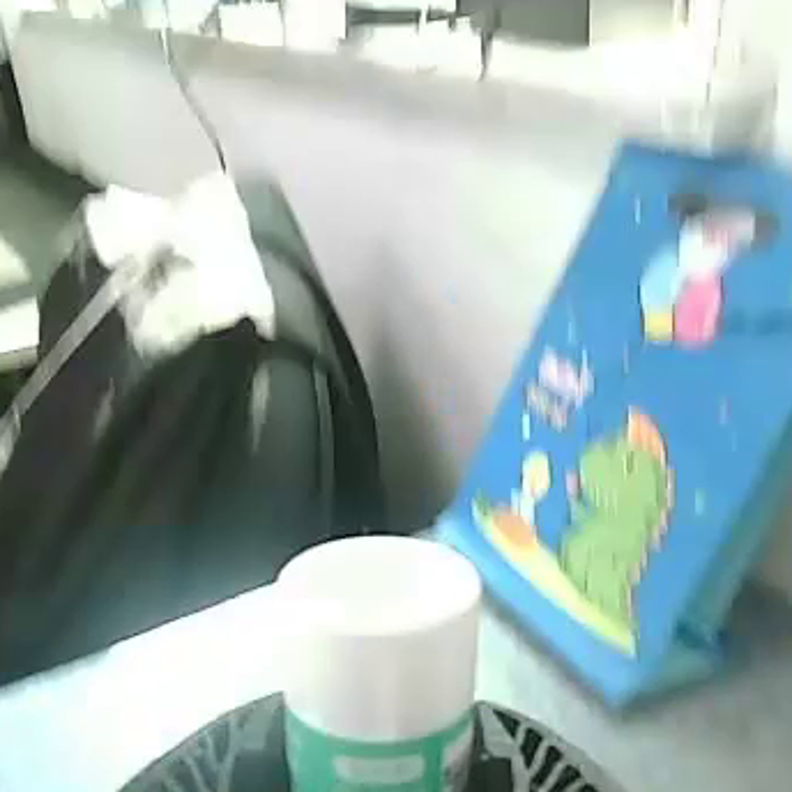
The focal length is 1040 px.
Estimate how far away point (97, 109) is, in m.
1.499
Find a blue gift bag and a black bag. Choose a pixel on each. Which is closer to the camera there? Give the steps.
Blue gift bag: at (631, 468), depth ~ 55.2 cm
Black bag: at (166, 480), depth ~ 79.3 cm
Comparison: 55.2 < 79.3
Closer: blue gift bag
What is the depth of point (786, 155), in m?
0.514
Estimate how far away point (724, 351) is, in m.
0.518
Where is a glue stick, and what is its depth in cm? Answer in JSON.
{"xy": [376, 703], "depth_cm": 10.9}
